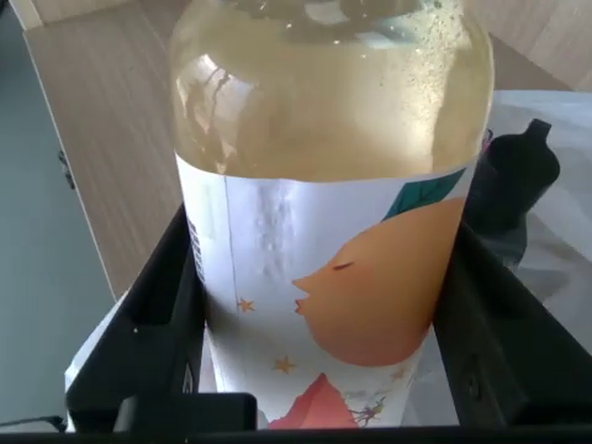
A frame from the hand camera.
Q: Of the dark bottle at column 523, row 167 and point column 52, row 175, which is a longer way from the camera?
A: point column 52, row 175
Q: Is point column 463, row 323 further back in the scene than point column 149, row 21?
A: no
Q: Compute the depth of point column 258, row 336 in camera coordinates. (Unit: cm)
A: 8.7 cm
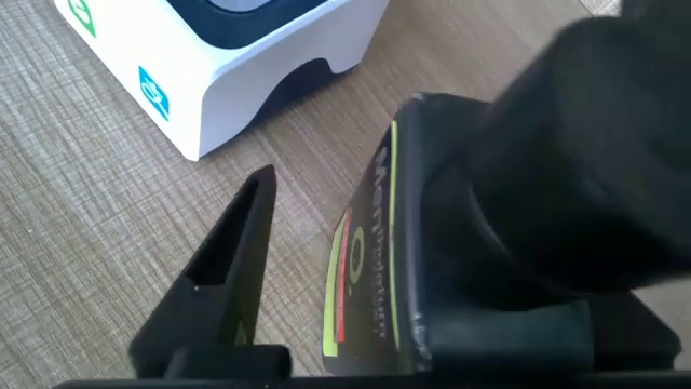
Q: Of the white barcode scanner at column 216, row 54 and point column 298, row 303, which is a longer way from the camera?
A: point column 298, row 303
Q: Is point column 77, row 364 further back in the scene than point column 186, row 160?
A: no
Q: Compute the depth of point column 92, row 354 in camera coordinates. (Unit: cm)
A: 11.6 cm
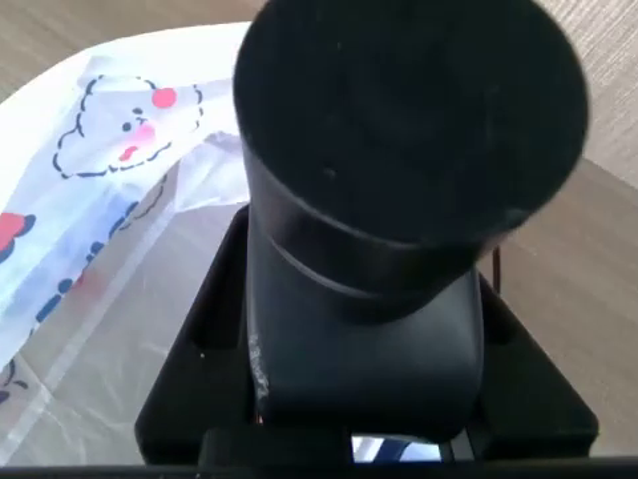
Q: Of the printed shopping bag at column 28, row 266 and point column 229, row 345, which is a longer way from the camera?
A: the printed shopping bag at column 28, row 266
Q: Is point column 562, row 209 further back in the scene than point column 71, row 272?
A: yes
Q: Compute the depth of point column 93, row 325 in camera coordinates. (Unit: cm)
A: 26.9 cm
